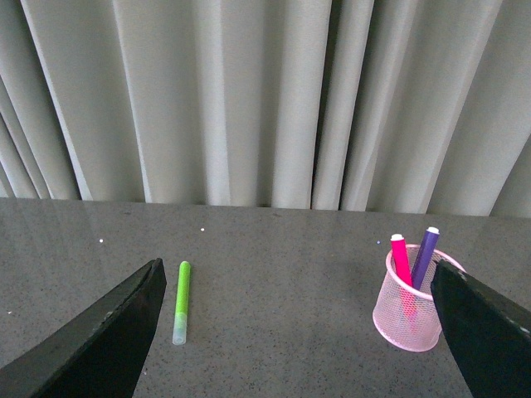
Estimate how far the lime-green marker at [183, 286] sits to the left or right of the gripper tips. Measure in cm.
Left by 12.0 cm.

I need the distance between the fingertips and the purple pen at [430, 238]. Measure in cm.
33.6 cm.

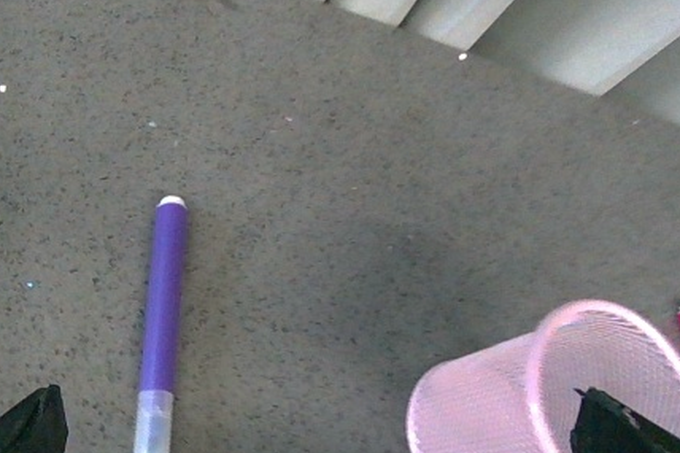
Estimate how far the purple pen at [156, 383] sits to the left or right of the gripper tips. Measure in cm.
Left by 5.2 cm.

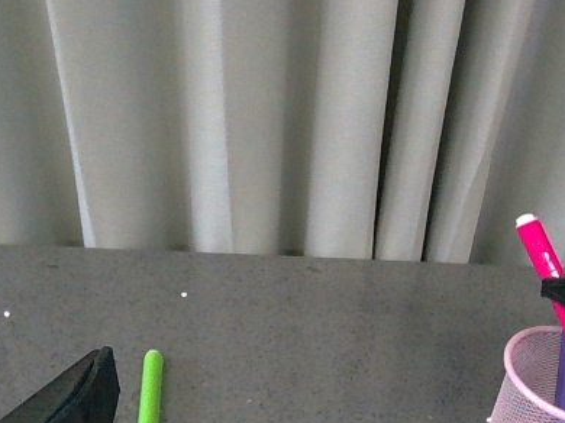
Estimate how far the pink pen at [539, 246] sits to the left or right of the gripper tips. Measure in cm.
Right by 13.2 cm.

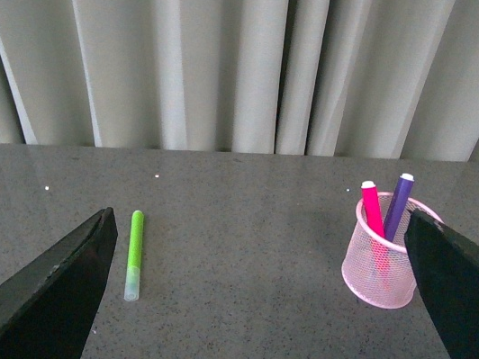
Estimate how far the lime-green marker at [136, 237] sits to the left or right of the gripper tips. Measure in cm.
Left by 12.0 cm.

